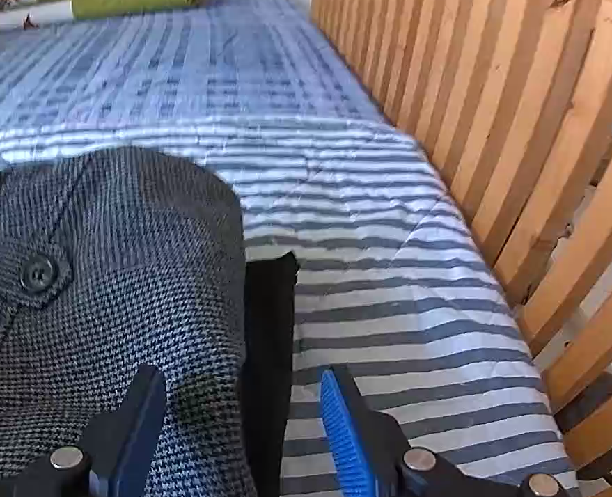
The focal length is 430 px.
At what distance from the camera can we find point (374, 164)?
0.387 m

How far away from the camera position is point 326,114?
470mm

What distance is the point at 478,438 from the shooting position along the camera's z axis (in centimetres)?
20.3

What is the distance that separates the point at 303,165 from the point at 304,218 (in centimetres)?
7.8

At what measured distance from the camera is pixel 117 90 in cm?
49.5

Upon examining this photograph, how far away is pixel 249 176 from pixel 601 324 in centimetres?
30.2

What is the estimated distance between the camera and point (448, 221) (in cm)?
32.9

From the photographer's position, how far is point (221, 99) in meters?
0.485

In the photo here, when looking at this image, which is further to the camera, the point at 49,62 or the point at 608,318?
the point at 49,62

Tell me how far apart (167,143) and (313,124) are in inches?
6.06

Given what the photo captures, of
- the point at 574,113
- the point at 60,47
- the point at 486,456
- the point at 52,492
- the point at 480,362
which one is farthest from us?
the point at 60,47

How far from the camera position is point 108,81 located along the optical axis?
20.40 inches

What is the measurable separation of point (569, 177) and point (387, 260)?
168mm

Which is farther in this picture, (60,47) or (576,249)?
(60,47)

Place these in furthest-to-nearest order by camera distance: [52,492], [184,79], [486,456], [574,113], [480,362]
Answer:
[184,79]
[574,113]
[480,362]
[486,456]
[52,492]

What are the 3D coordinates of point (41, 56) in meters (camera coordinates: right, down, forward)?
(-0.462, -0.360, 0.617)

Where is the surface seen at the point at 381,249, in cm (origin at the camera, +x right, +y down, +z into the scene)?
(5.3, 0.1, 29.6)

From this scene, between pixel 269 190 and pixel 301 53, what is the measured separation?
40.1 cm

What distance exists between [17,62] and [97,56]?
0.577ft

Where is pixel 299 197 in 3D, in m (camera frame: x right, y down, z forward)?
(-0.005, -0.040, 0.335)

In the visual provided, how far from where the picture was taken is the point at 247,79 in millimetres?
536

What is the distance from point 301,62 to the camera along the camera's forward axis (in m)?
0.603

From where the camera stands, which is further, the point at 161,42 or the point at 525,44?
the point at 161,42
